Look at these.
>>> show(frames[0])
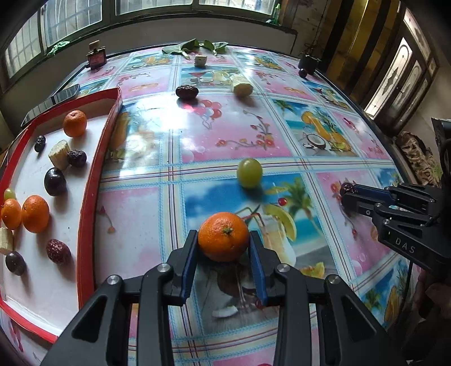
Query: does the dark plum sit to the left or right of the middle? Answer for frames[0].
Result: right
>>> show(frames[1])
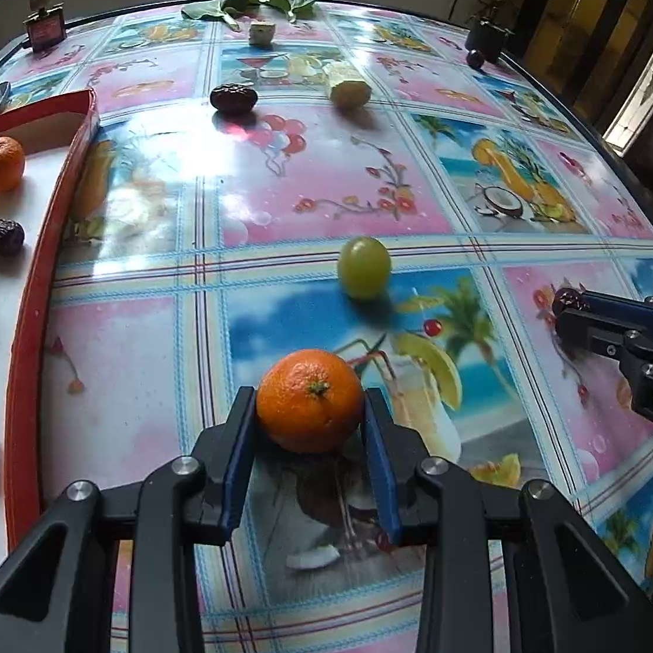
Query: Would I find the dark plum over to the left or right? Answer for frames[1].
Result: right
